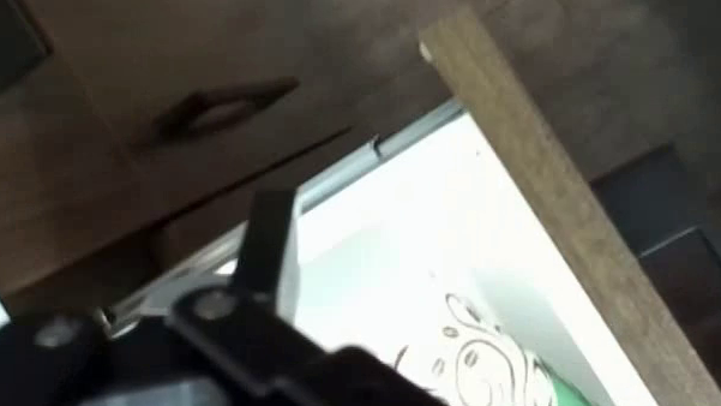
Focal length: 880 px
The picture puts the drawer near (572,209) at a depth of 28cm.
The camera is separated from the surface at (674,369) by 29cm.
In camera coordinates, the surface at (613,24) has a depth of 105cm.
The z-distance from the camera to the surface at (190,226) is 53cm.
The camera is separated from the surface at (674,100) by 105cm.
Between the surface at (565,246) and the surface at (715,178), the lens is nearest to the surface at (565,246).
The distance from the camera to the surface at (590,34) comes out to 105cm.
